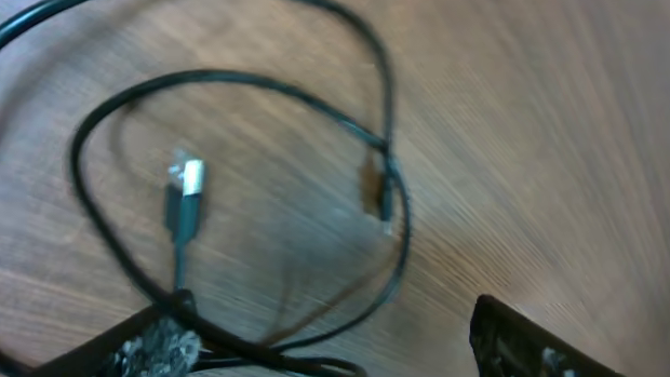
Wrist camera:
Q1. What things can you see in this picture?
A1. A dark cable with small connectors on its ends, a wood-grained surface, and two dark gripper fingers.

Q2. Say which is nearer to the lens: the surface at [198, 250] or the surface at [603, 122]. Reply in plain English.
A2. The surface at [198, 250], it seems.

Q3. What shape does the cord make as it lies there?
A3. A loose, rounded loop

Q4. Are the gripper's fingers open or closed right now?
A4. Open, with a wide gap

Q5. I want to know how far the surface at [160, 185] is from the camera. Reply in plain English.
A5. Its depth is about 12.4cm.

Q6. What is the distance between the camera and the spot at [187, 178]? Reply in plain English.
A6. It's about 12.7cm away.

